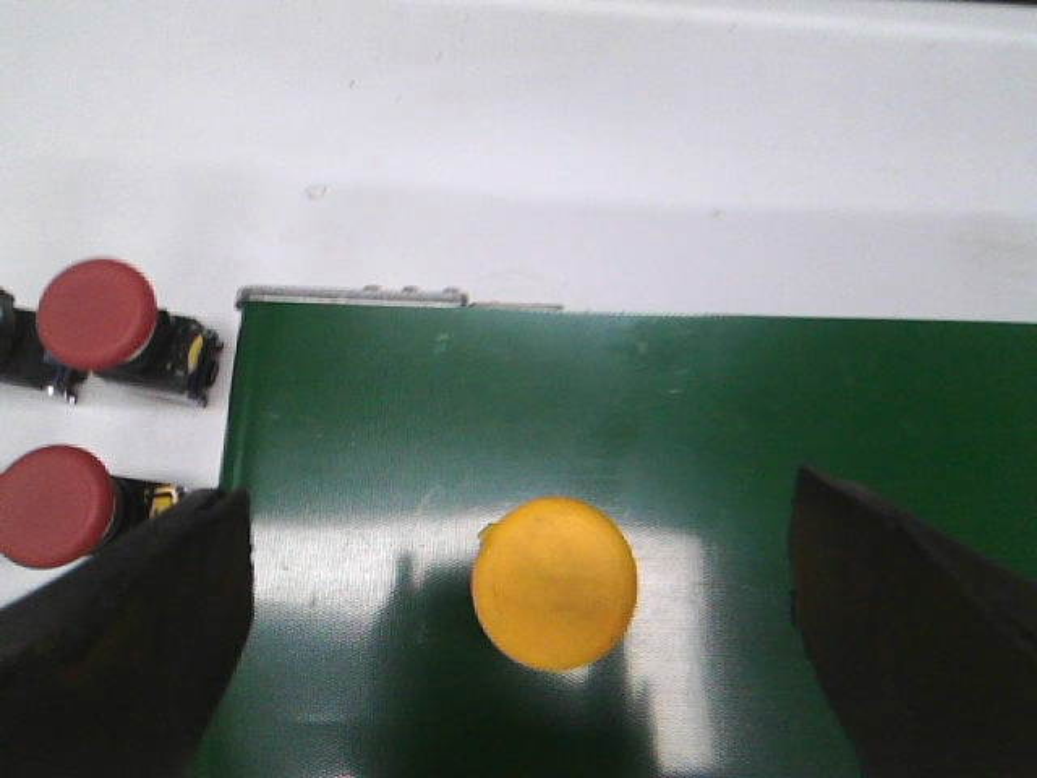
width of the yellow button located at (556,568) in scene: 3 cm
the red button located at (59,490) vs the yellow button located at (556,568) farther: The red button
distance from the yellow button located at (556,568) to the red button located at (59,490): 17 cm
